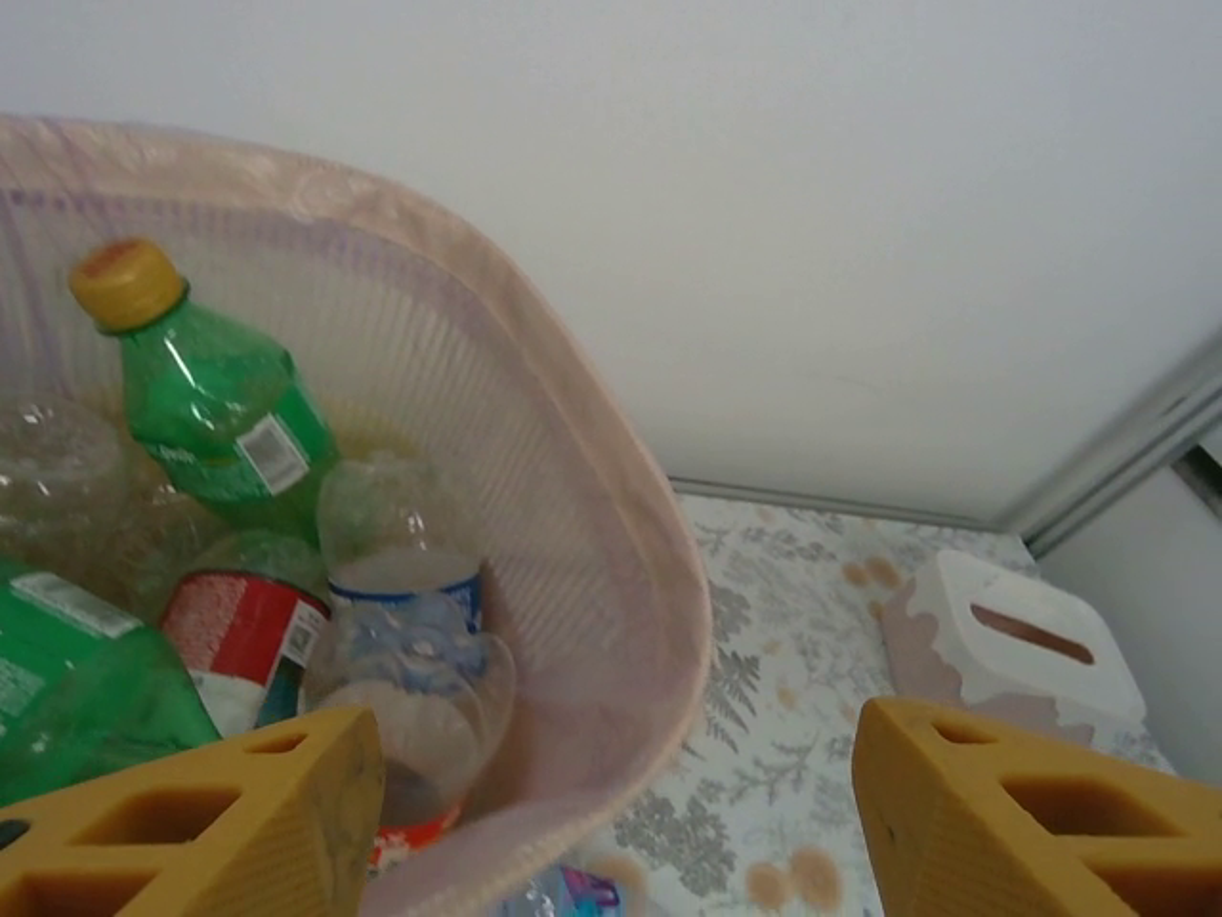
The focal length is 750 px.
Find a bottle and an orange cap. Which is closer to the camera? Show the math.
Bottle: at (218, 405), depth ≈ 26.7 cm
Orange cap: at (125, 285), depth ≈ 23.9 cm
Comparison: 23.9 < 26.7
Closer to the camera: orange cap
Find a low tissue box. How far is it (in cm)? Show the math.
Pixel: (982, 639)
Edge pixels: (885, 610), (1131, 678)
Apparent span = √((1131 - 885)² + (678 - 610)²) = 255 px
True span ≈ 21.0 cm
Distance = focal length × true span / apparent span = 750 × 21.0 / 255 = 61.8 cm
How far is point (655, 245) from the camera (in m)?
0.562
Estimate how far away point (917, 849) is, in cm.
7.6
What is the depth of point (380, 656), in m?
0.220
